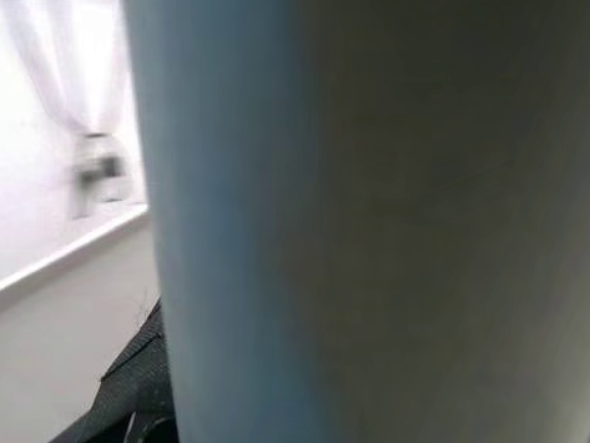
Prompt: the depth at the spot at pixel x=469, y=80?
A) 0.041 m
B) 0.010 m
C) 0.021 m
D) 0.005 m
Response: A)

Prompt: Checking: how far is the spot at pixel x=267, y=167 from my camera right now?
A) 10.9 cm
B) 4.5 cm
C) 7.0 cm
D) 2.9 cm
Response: B)

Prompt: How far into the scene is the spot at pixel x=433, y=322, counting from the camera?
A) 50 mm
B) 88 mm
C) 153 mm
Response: A)

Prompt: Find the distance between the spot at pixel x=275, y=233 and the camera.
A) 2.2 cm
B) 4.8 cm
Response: B)

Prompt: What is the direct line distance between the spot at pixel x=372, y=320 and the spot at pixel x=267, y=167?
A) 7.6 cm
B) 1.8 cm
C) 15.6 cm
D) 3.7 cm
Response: B)

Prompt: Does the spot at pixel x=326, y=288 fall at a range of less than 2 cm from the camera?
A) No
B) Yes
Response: A)

